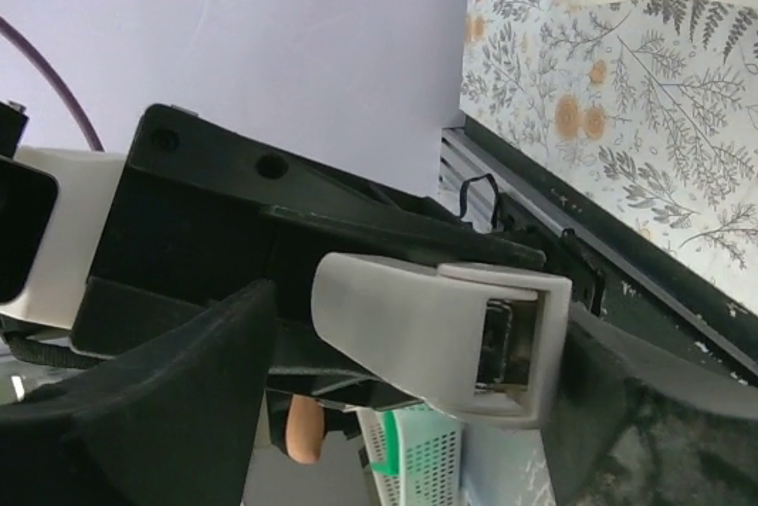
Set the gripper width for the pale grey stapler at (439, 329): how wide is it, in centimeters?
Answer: ~2.7cm.
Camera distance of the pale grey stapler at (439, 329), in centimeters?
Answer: ~10.5cm.
